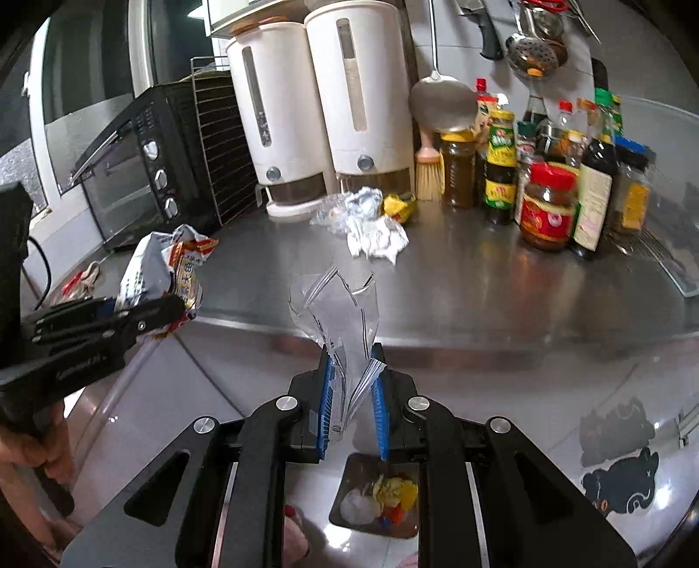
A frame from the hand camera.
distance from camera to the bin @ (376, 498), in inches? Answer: 19.7 inches
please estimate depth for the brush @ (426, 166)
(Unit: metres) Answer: 0.447 metres
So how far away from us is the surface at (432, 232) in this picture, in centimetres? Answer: 38.1 centimetres
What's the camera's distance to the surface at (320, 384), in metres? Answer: 0.088 metres
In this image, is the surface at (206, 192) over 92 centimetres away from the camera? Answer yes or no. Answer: No
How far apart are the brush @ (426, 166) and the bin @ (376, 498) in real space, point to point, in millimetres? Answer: 739 millimetres
